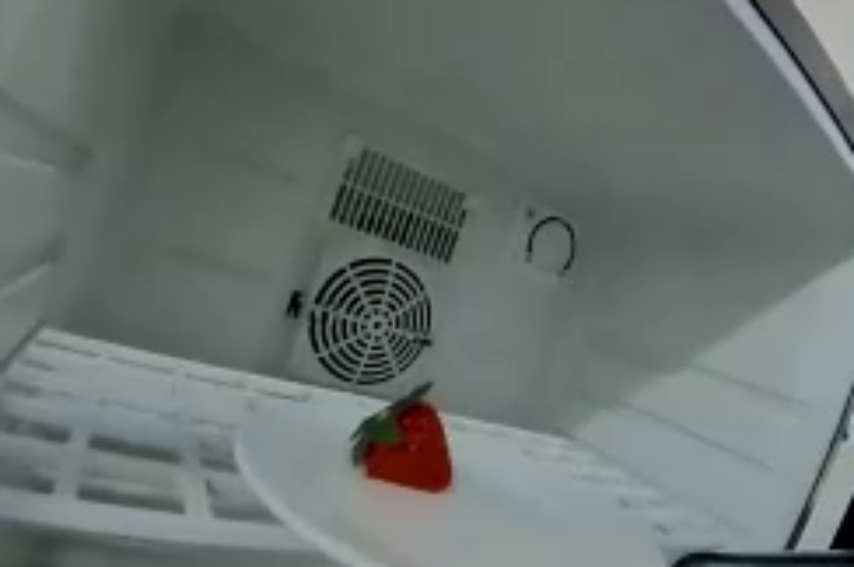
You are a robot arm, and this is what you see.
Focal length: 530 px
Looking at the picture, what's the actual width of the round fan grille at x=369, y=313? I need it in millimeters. 75 millimeters
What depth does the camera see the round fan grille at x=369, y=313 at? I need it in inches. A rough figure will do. 12 inches
